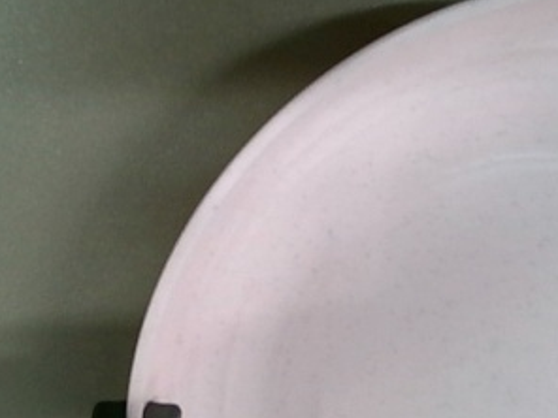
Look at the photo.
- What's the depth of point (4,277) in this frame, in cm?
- 16.9 centimetres
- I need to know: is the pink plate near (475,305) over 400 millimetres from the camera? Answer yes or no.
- no
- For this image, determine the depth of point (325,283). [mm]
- 174 millimetres
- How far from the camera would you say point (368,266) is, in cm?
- 17.6 centimetres
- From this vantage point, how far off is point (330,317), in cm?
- 17.8 centimetres
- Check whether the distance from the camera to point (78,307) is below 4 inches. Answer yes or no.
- no
